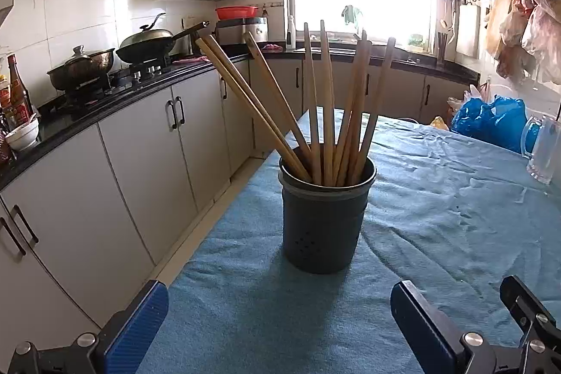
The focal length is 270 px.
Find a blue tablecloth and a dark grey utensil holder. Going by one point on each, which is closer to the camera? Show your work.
Blue tablecloth: pixel (433, 185), depth: about 37.4 cm
Dark grey utensil holder: pixel (324, 220), depth: about 20.8 cm
Depths: 20.8 < 37.4
Answer: dark grey utensil holder
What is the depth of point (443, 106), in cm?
126.6
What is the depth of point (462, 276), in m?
0.234
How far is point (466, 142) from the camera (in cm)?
52.4
